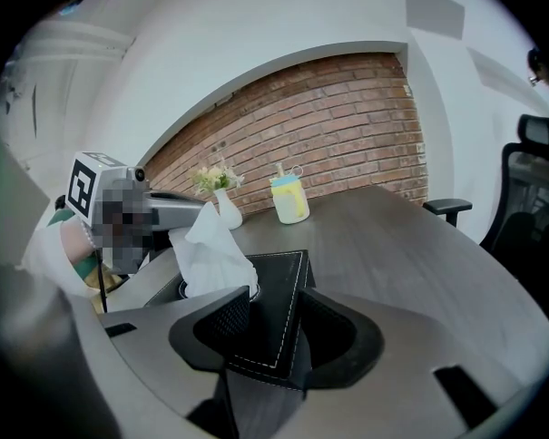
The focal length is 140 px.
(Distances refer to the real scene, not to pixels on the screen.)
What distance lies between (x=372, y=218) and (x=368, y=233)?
0.083 metres

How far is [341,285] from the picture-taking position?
192 mm

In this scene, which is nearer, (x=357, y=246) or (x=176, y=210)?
(x=176, y=210)

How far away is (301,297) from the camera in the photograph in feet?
0.308

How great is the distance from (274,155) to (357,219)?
0.510 m

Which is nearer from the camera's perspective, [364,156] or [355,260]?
[355,260]

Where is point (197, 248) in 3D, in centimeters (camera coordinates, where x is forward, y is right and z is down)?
(12.8, -7.9, 3.0)

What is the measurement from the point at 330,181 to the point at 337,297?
2.190 ft

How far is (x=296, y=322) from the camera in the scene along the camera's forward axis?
89mm

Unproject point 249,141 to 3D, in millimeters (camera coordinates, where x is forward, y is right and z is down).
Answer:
(667, -137, -419)

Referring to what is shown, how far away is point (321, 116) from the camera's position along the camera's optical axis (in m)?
0.538

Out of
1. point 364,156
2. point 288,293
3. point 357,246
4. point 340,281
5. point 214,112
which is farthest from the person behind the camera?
point 214,112

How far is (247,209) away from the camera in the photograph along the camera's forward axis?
2.730ft

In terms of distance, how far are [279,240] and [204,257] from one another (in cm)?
28.5

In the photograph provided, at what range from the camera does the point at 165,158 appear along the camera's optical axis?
83.3 centimetres

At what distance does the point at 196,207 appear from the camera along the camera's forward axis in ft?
0.474

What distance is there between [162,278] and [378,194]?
0.875 metres

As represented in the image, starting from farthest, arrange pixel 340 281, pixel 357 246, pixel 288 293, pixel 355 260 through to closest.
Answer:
pixel 357 246 → pixel 355 260 → pixel 340 281 → pixel 288 293

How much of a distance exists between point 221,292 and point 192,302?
2.4 centimetres

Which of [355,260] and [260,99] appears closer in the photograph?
[355,260]

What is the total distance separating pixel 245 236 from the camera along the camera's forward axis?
517mm

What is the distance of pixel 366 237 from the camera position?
0.901 feet

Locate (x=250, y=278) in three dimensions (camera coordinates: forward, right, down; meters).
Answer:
(0.132, -0.024, 0.059)
